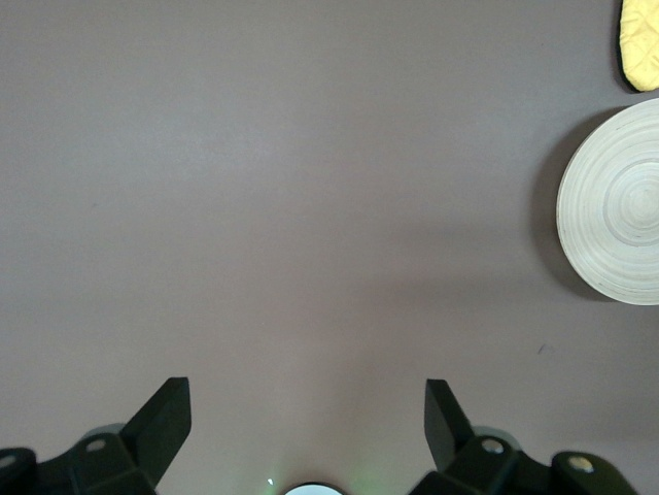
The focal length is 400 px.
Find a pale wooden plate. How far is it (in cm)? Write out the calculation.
Location: (618, 201)
Edge pixels: (607, 120), (607, 296)
Apparent size = 296 - 120 = 176 px
Real size: about 25.6 cm
Depth = focal length * real size / apparent size = 400 * 25.6 / 176 = 58.2 cm
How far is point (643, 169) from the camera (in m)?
0.585
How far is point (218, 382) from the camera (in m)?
0.669
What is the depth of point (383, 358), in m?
0.660
